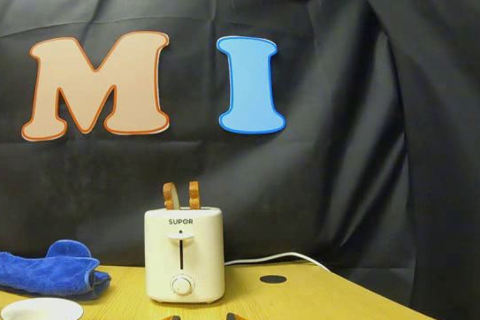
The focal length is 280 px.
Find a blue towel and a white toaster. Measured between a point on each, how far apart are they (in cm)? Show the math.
Blue towel: pixel (62, 276), depth ≈ 42.4 cm
White toaster: pixel (184, 256), depth ≈ 41.9 cm
Gap in the image plane ≈ 22.0 cm
Depth gap = 42.4 − 41.9 = 0.5 cm
Straight-line distance = √(gap in the image plane² + depth gap²) = √(22.0² + 0.5²) = 22.0 cm
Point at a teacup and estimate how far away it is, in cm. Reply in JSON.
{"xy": [42, 318], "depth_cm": 23.5}
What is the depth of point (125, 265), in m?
0.698
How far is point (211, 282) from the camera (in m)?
0.422
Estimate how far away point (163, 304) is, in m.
0.429
